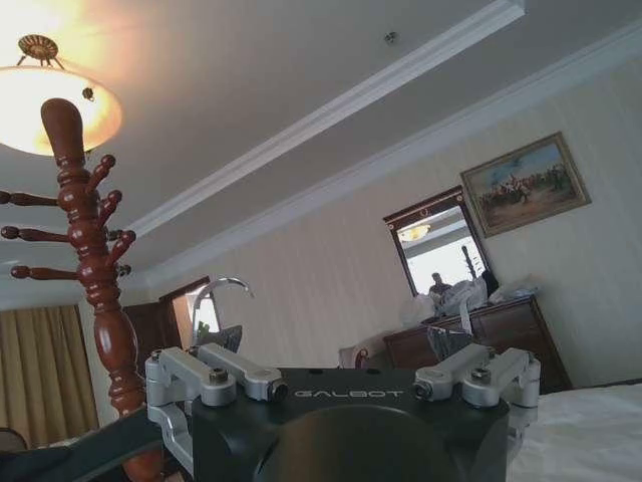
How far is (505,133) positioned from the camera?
10.815ft

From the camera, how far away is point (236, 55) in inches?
85.15

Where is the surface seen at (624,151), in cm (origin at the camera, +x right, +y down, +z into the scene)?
(228.4, -68.5, 289.2)

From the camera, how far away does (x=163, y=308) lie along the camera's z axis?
203.52 inches

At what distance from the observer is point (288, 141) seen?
312.5 centimetres

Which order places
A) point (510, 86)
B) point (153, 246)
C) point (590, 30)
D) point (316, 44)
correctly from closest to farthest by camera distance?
1. point (316, 44)
2. point (590, 30)
3. point (510, 86)
4. point (153, 246)

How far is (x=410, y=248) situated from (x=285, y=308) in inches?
60.56

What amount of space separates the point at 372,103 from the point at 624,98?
1.893m

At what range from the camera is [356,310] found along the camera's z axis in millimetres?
3887

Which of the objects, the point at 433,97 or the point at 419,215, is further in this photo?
the point at 419,215

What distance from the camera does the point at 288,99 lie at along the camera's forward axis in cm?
271.6

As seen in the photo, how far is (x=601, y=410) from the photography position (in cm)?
115.9

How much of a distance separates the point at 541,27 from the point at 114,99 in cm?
264.5

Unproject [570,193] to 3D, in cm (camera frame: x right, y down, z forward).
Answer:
(197.7, -39.1, 304.1)

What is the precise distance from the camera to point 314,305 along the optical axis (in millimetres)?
4123

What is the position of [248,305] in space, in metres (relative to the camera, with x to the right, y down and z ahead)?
(-0.792, 0.720, 4.538)

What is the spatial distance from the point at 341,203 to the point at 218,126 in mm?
1630

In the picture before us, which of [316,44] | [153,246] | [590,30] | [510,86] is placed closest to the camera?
[316,44]

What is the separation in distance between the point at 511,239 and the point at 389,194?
114.2 centimetres

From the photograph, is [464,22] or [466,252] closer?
[464,22]

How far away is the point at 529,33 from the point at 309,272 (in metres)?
2.760

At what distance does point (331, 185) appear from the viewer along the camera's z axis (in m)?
4.077

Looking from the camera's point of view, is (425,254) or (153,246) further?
(153,246)
